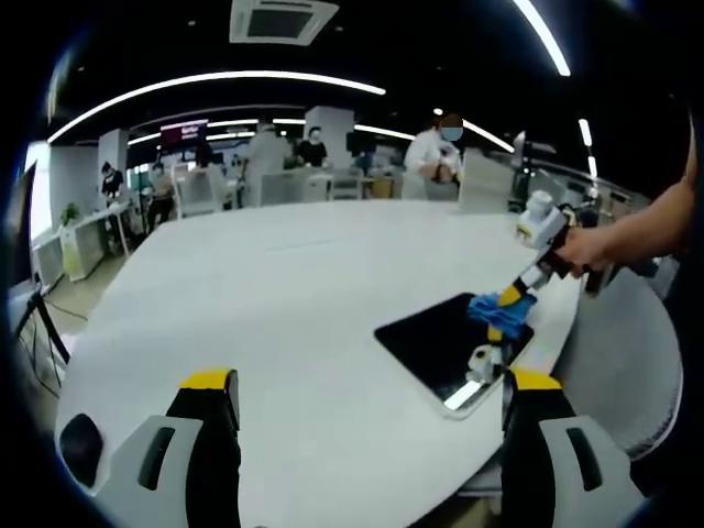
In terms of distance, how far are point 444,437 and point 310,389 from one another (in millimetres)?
147

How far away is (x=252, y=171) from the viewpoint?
192.9 cm

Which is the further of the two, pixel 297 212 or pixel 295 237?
pixel 297 212

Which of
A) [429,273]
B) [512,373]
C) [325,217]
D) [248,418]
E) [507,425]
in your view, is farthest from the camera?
[325,217]

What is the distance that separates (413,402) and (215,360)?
9.42 inches

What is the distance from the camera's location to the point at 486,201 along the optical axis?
51.51 inches

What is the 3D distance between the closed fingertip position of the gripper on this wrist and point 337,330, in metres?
0.20

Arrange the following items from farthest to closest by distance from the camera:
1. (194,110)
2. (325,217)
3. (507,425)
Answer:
(194,110)
(325,217)
(507,425)

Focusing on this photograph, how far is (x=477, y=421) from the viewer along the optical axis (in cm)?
18.2

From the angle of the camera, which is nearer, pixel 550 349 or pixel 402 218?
pixel 550 349

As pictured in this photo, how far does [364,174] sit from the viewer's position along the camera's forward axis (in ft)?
12.63

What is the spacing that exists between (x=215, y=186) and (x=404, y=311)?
2.15 meters

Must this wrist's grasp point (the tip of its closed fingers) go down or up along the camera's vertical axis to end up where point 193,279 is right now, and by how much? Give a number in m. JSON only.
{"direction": "up", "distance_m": 0.025}

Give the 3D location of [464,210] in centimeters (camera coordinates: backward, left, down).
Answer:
(-122.8, -58.5, -32.9)

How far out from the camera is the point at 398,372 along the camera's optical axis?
251mm

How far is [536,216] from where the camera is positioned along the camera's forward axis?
11.17 inches

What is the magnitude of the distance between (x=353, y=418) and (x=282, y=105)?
17.261ft

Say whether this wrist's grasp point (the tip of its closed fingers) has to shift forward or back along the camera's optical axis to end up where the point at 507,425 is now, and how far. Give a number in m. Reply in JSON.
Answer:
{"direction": "back", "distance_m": 0.063}

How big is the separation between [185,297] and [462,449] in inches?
18.69

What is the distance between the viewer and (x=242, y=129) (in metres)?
3.78

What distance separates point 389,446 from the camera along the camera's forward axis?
0.17m

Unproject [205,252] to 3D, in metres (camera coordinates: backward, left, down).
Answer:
(-0.530, 0.430, -0.042)

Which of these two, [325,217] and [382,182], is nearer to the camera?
[325,217]

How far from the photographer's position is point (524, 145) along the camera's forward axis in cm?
155.7

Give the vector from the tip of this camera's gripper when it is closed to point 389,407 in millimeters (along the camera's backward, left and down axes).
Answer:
(-82, -30, 92)

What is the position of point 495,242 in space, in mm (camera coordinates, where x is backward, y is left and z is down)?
(-782, -502, -96)

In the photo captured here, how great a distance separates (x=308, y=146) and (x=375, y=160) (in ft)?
4.24
